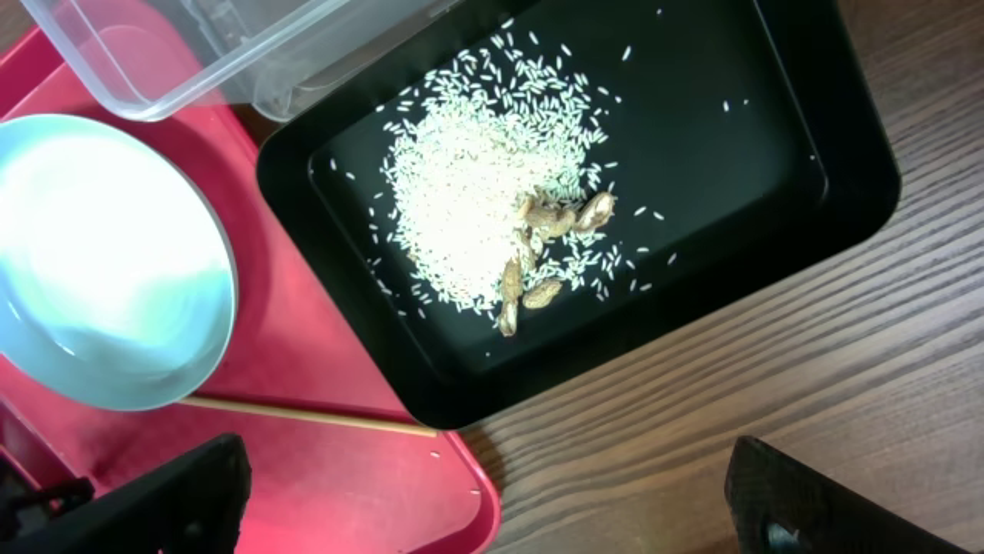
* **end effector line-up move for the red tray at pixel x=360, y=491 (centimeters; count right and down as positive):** -9.1, 21.5
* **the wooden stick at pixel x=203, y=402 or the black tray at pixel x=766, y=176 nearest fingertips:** black tray
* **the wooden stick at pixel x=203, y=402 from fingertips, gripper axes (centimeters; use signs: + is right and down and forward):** -19.7, 15.0, 20.1
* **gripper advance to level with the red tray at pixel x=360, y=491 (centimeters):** 18.6
